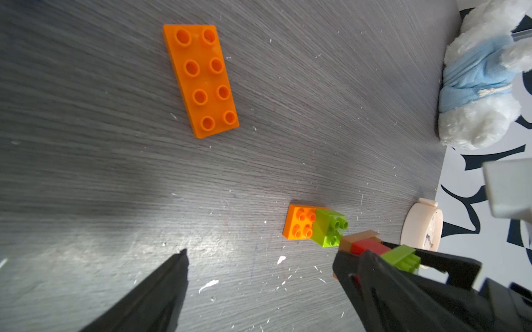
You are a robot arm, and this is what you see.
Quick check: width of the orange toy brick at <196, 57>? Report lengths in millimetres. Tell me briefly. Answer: roughly 31 mm
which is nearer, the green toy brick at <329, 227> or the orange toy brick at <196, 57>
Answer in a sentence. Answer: The orange toy brick is closer.
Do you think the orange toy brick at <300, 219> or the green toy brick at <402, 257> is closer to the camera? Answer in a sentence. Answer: Pretty sure it's the green toy brick.
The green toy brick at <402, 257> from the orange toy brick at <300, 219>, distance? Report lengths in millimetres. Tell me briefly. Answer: Looks like 84 mm.
